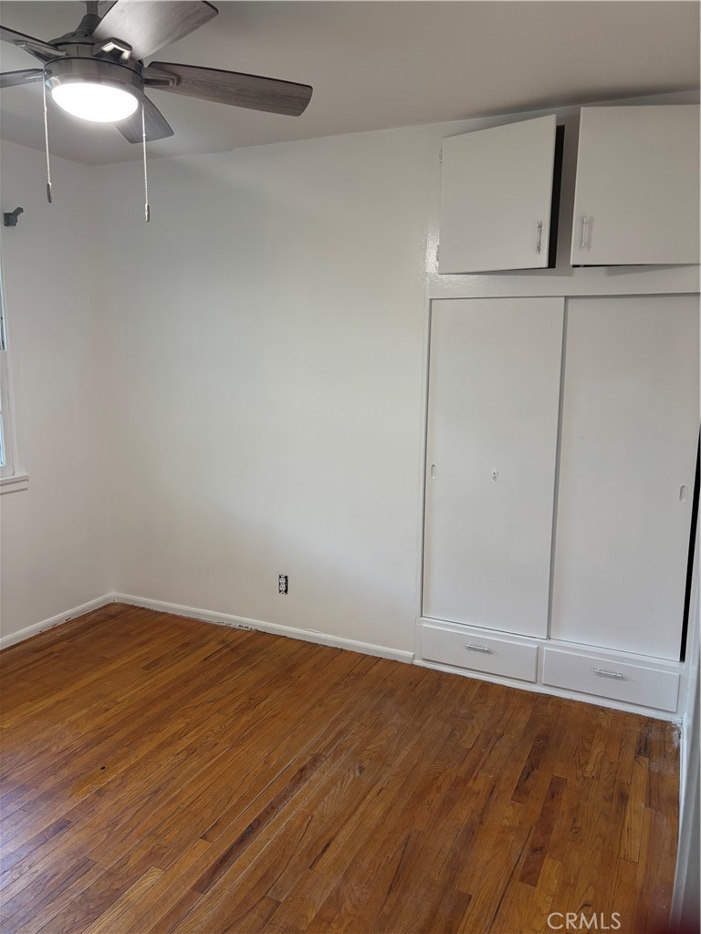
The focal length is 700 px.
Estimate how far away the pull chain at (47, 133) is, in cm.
169.6
